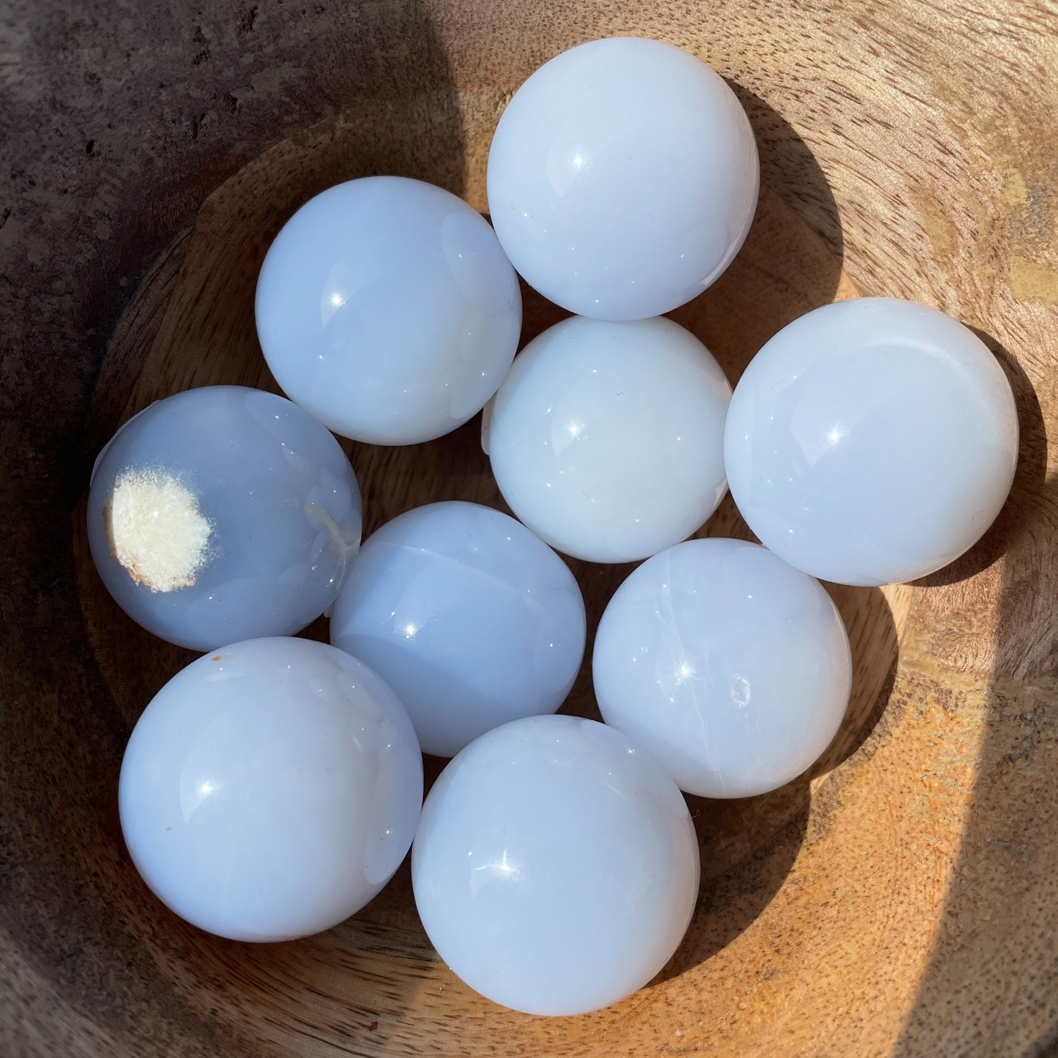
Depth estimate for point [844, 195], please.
15 cm.
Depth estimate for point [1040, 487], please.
14 cm.
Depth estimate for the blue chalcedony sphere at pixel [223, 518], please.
14 cm.
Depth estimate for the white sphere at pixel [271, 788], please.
13 cm.
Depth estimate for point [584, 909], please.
13 cm.
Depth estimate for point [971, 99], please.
14 cm.
